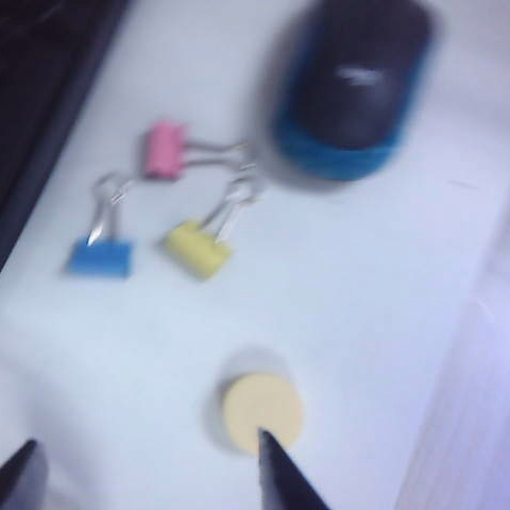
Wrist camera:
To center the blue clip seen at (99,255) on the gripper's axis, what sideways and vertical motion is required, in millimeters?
Left 36 millimeters and down 25 millimeters.
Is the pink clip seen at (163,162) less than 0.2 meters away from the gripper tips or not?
Yes.
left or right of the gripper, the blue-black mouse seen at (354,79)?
Right.
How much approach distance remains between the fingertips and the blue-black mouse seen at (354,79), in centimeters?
14 centimeters.
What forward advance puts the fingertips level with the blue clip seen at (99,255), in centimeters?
12 centimeters.
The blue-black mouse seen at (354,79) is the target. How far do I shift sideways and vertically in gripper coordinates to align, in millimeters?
Right 70 millimeters and up 48 millimeters.
